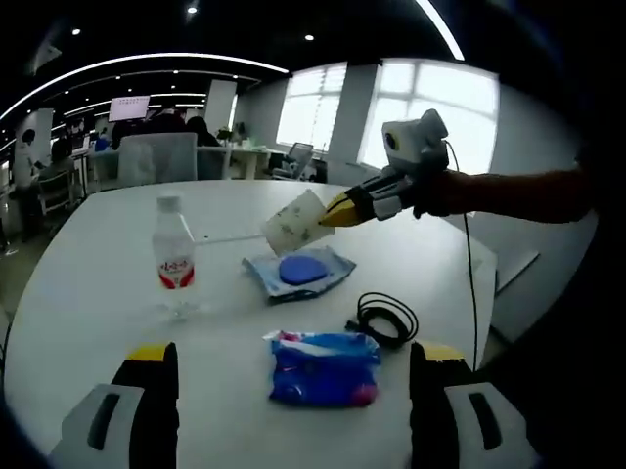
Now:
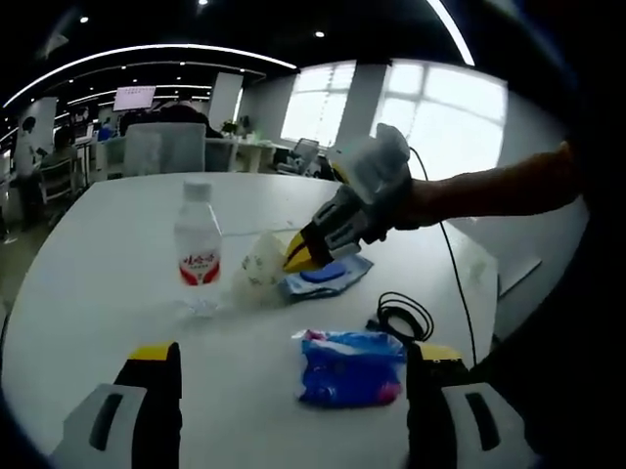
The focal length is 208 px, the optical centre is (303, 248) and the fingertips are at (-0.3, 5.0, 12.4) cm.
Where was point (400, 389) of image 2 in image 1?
[379, 390]
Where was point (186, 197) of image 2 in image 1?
[160, 209]
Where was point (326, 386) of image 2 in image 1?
[294, 386]
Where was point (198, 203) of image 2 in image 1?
[170, 214]
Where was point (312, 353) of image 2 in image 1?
[281, 353]
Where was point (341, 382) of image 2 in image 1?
[311, 382]
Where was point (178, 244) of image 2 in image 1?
[155, 252]
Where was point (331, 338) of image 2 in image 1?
[305, 339]
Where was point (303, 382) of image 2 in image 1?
[273, 382]
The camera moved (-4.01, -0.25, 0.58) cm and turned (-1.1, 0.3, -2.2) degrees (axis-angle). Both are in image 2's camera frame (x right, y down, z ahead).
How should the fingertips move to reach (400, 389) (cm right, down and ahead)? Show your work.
Match in image 1: (379, 390)
Lens distortion: too large to triangulate
Depth ≈ 19.8 cm
Right of the camera ≈ 12.3 cm
Down from the camera ≈ 17.8 cm
Offset = (right, down, depth) - fingertips = (12.3, 17.8, 19.8) - (-0.3, 5.0, 12.4) = (12.6, 12.8, 7.4) cm
Would the fingertips close on that exact spot? no
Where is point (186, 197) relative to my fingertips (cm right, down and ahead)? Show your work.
Match in image 1: (160, 209)
Lens distortion: too large to triangulate
Depth ≈ 17.5 cm
Right of the camera ≈ -11.4 cm
Down from the camera ≈ -4.9 cm
Offset = (right, down, depth) - fingertips = (-11.4, -4.9, 17.5) - (-0.3, 5.0, 12.4) = (-11.1, -9.9, 5.1) cm
Would the fingertips close on that exact spot? no
